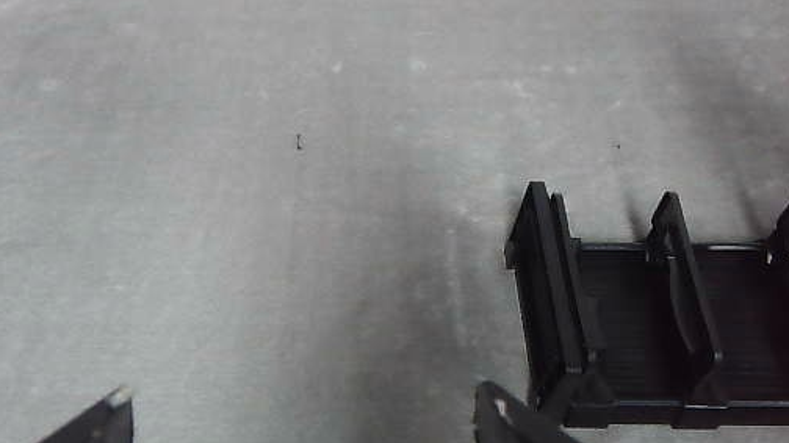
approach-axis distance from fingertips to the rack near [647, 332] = 282 millimetres
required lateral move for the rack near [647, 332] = right
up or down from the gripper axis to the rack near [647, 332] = down
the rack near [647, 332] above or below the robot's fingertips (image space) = above
